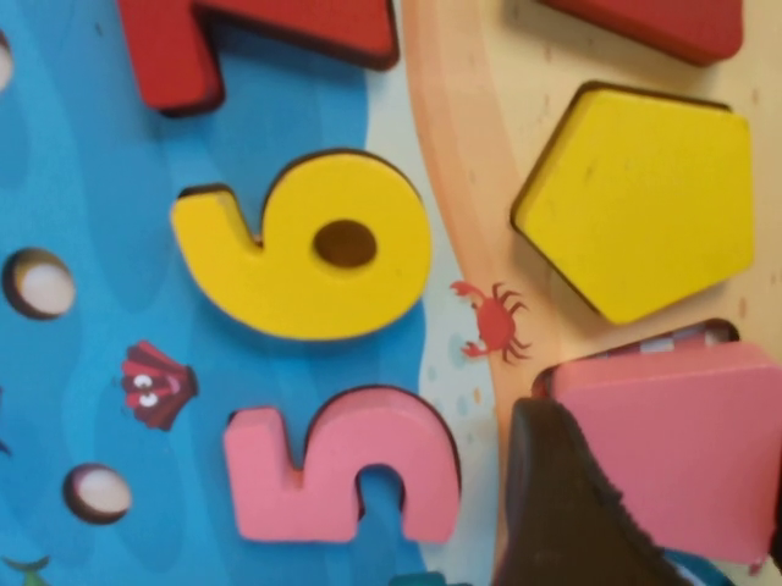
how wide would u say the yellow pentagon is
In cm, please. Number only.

3.5

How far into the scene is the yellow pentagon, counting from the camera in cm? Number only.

11.1

